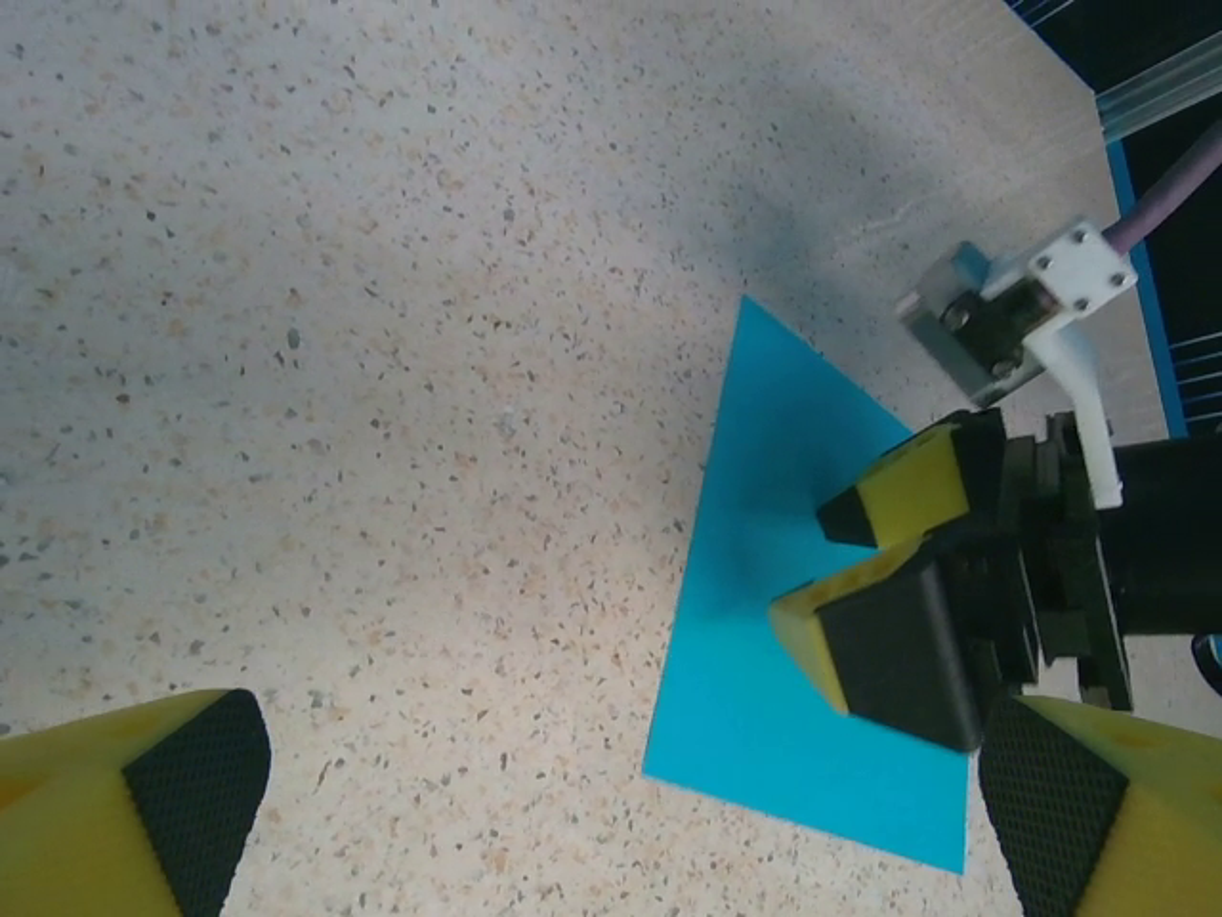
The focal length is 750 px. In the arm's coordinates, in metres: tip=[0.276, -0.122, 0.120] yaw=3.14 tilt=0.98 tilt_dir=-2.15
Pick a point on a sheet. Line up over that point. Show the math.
Sheet: at (766, 669)
Where the gripper would land: (328, 705)
Error right in the picture ≈ 0.156 m
Error up in the picture ≈ 0.011 m
Picture right, in the arm's axes = (cos(yaw), sin(yaw)) = (cos(3.14), sin(3.14)) = (-1.000, 0.002)
Picture up, in the arm's axes = (-sin(yaw), cos(yaw)) = (-0.002, -1.000)
Move = error right × picture right + error up × picture up = 0.156 × (-1.000, 0.002) + 0.011 × (-0.002, -1.000) = (-0.156, -0.011) m
Goal = tip + move = (0.276, -0.122) + (-0.156, -0.011) = (0.120, -0.133) m
Length of the move = √((-0.156)² + (-0.011)²) = 0.156 m
Lined up already (within 0.02 m)? 0.156 ≥ 0.02, so no
